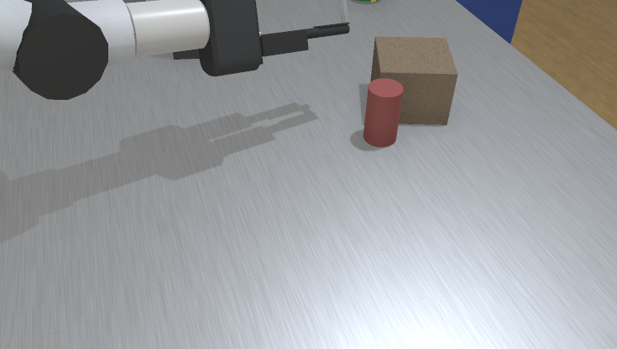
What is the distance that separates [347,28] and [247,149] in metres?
0.18

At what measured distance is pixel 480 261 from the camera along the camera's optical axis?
55.9 cm

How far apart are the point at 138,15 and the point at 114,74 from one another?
30.3 cm

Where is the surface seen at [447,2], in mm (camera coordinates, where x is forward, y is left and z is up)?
(994, -235, 292)

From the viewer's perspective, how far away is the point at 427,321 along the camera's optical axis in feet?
1.66

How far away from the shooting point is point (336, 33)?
64.9 centimetres

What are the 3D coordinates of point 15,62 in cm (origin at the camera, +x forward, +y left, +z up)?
(46.2, 23.3, 8.9)

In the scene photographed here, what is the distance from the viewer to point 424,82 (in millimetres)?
686

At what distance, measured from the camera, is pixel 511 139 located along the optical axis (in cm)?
70.6

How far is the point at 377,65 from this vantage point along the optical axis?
71.1 centimetres

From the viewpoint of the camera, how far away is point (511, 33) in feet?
7.04

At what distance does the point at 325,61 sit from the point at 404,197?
29.4cm

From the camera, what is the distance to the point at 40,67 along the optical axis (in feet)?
1.54

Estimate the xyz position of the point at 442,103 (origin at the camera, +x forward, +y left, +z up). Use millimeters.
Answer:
(705, -162, 85)

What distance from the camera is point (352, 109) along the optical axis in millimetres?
748

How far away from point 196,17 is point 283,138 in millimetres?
200

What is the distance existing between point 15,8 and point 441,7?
0.71m
